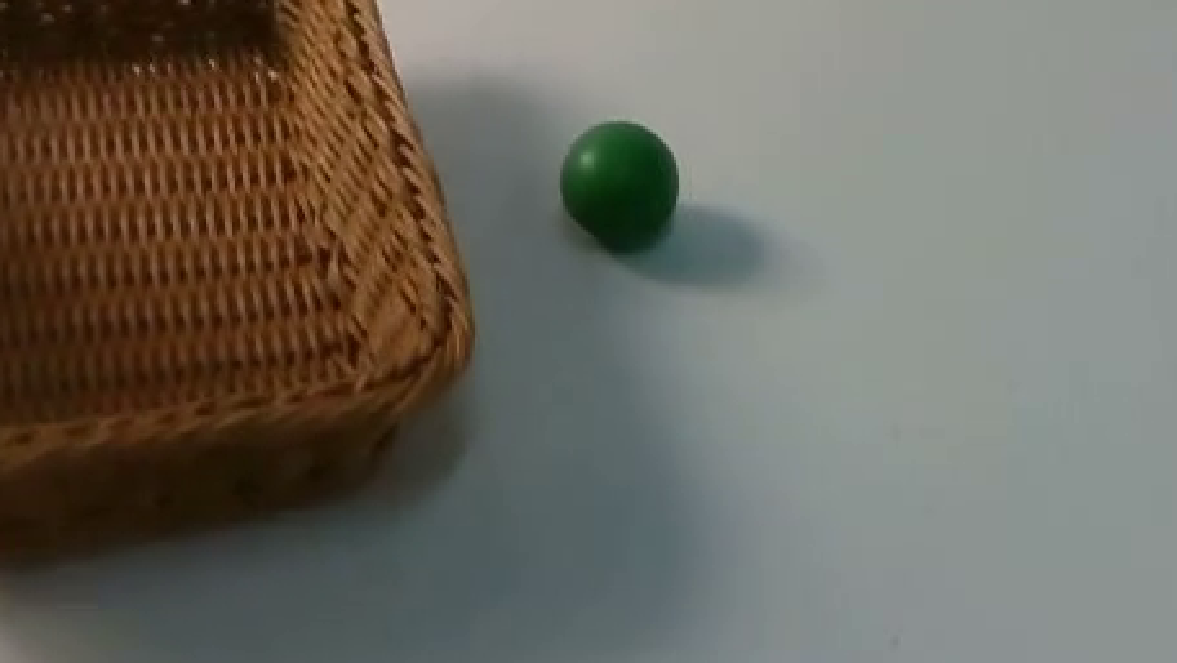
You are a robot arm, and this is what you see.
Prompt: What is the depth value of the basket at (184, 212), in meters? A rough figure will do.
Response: Roughly 0.58 meters.

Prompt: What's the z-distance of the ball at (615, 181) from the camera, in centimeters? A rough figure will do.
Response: Depth: 56 centimeters.

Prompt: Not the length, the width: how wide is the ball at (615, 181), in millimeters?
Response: Somewhere near 46 millimeters.

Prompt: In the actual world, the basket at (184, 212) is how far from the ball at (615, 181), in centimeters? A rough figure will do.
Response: The distance is about 16 centimeters.

